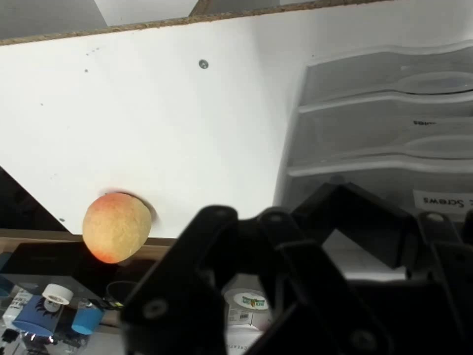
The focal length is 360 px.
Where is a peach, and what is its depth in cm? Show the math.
Location: (118, 217)
Endpoints: (92, 203), (138, 249)
Size in pixels = sqrt((138 - 92)^2 + (249 - 203)^2) = 65 px
True size: about 7.4 cm
Depth = focal length * true size / size in pixels = 360 * 7.4 / 65 = 41.0 cm
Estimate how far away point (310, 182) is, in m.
0.179
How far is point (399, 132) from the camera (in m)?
0.188
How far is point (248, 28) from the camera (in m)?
0.255
